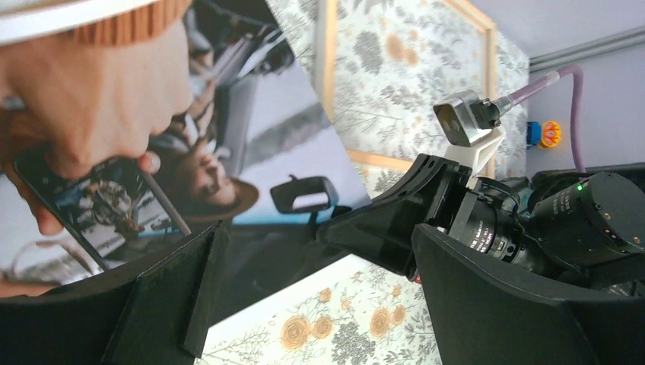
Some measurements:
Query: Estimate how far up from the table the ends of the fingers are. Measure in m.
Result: 0.206 m.
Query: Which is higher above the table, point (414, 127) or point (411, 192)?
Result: Point (411, 192).
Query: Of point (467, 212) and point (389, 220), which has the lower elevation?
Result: Point (389, 220).
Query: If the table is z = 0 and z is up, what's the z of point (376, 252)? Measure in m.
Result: 0.136 m.
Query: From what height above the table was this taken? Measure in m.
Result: 0.326 m.
